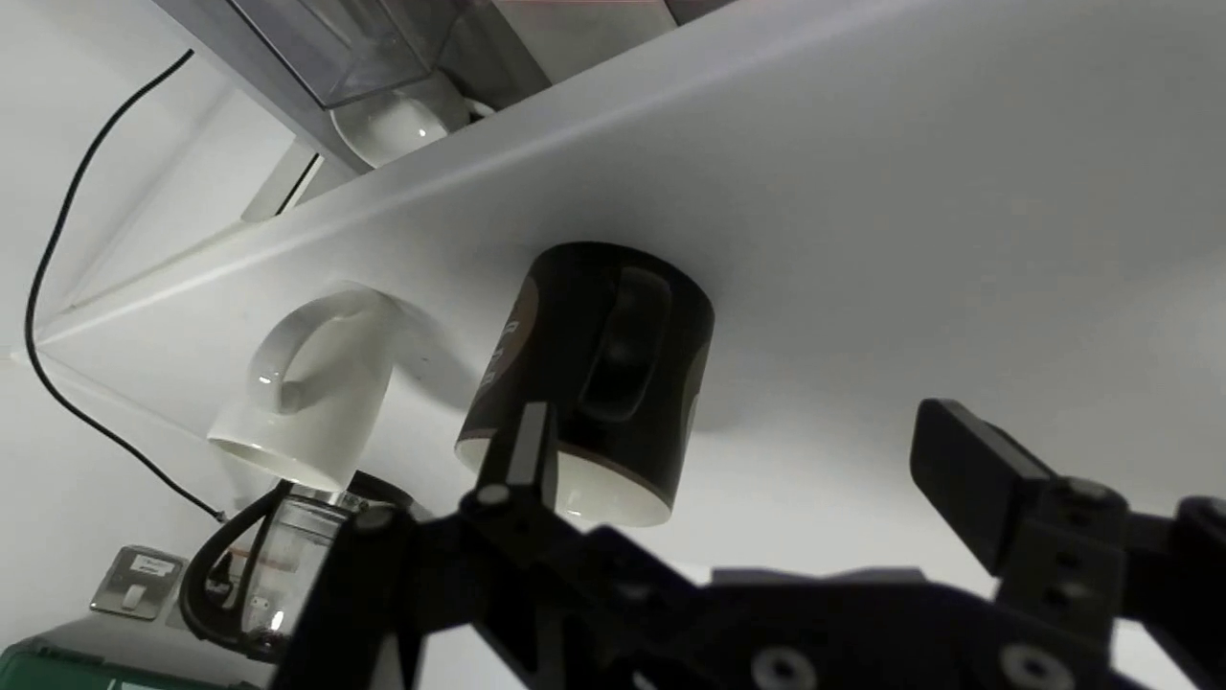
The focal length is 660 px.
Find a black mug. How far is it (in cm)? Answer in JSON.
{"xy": [560, 336], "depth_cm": 24.5}
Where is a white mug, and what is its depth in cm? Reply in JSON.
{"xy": [359, 397], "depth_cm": 34.0}
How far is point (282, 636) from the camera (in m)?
0.81
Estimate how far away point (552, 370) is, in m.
0.24
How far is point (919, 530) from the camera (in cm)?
43.5
